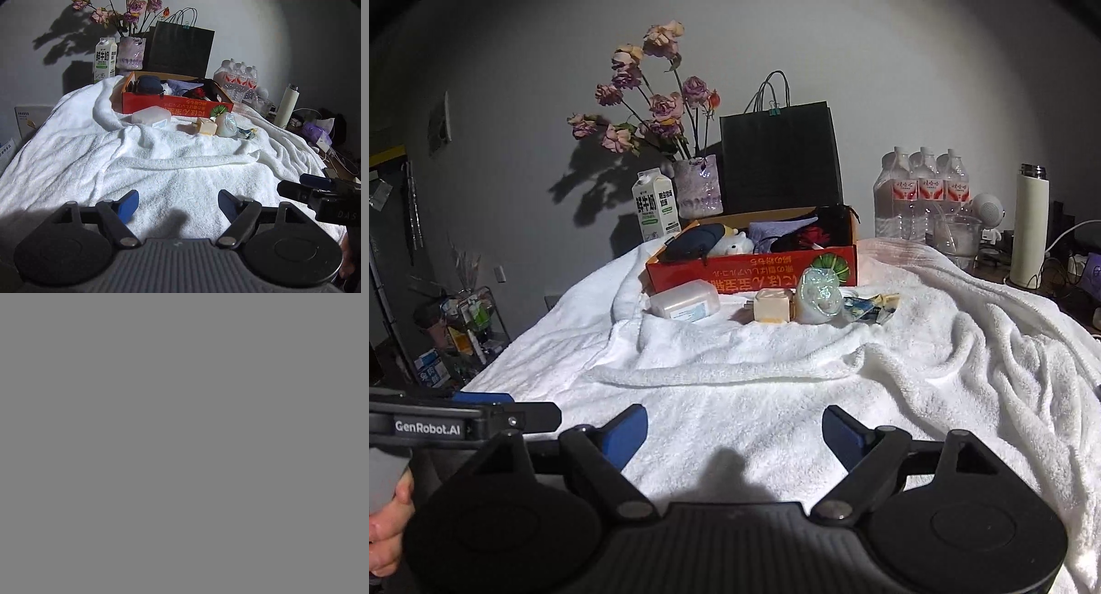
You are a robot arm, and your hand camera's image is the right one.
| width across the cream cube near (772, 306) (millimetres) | 43 |
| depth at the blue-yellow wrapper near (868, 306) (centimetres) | 34 |
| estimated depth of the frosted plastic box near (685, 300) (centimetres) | 45 |
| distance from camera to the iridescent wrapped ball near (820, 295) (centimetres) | 37 |
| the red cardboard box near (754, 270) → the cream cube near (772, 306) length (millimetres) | 103 |
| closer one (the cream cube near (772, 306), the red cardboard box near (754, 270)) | cream cube |
